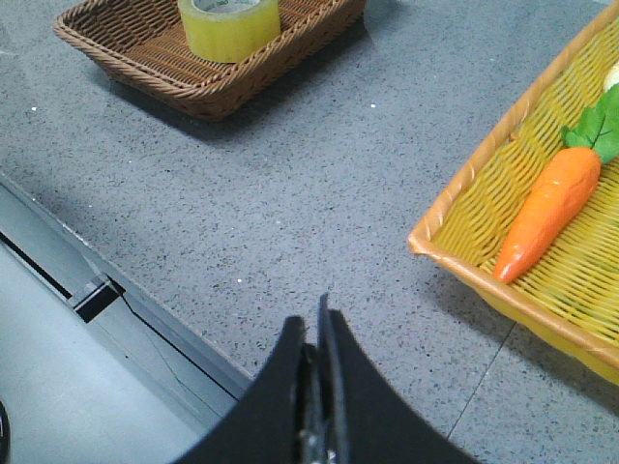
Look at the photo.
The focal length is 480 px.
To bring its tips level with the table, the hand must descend 0.19 m.
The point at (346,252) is 0.00 m above the table.
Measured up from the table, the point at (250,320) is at 0.00 m.
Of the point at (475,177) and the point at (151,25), the point at (475,177) is higher.
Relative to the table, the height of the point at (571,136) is 0.03 m.
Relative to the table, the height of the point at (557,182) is 0.04 m.
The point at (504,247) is 0.03 m above the table.
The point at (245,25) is 0.06 m above the table.
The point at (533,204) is 0.04 m above the table.
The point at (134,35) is 0.02 m above the table.
